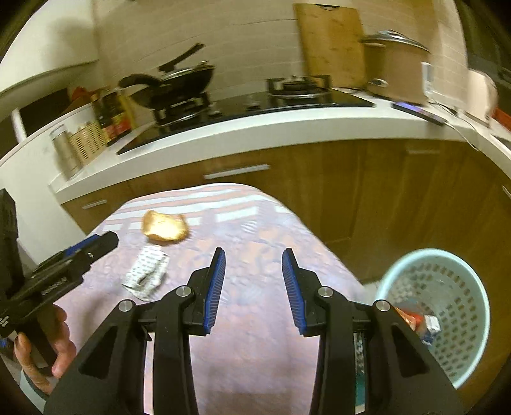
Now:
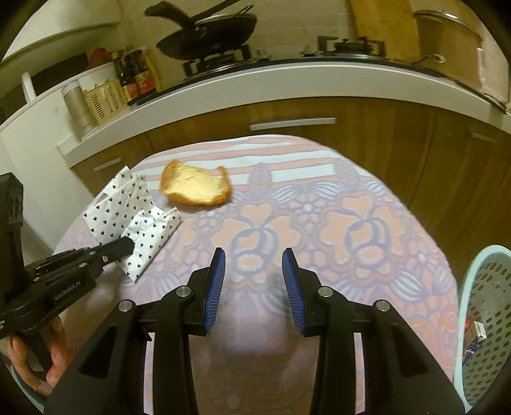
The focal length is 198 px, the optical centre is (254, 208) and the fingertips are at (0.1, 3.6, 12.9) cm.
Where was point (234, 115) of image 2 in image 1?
[192, 168]
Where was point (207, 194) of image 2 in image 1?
[173, 233]
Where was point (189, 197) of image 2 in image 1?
[162, 236]
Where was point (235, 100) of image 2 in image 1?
[192, 157]
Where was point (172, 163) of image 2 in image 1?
[149, 212]
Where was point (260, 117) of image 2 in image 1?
[212, 168]
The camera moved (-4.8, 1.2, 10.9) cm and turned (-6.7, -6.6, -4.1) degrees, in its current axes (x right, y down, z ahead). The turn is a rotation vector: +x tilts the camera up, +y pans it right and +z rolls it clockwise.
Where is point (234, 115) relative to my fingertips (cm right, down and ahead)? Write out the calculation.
In image 1: (192, 168)
Lens distortion: too large to triangulate
Depth ≈ 30.9 cm
Right of the camera ≈ -3.5 cm
Down from the camera ≈ -15.8 cm
From the fingertips = (right, down, depth) − fingertips = (-3.5, -15.8, 30.9) − (0.1, 3.6, 12.9) = (-3.6, -19.4, 18.0) cm
Is that point where the fingertips would close? no
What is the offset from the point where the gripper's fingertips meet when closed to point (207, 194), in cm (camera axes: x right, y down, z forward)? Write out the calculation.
In image 1: (173, 233)
Lens distortion: too large to triangulate
Depth ≈ 21.1 cm
Right of the camera ≈ -5.2 cm
Down from the camera ≈ -1.6 cm
From the fingertips = (right, down, depth) − fingertips = (-5.2, -1.6, 21.1) − (0.1, 3.6, 12.9) = (-5.3, -5.2, 8.2) cm
Is that point where the fingertips would close? no
